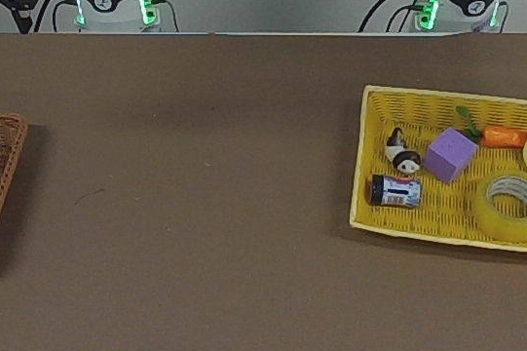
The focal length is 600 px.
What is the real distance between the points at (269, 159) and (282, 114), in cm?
10.5
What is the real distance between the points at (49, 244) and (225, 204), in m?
0.289
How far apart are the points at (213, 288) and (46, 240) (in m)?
0.285
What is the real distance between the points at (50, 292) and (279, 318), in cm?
35.1
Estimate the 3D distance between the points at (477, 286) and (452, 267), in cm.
4.6
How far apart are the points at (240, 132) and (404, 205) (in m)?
0.326
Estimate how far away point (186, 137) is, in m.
1.090
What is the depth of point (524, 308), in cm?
90.3
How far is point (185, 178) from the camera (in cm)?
103.9
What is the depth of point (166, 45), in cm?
122.7
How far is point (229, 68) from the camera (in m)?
1.196
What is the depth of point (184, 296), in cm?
90.9
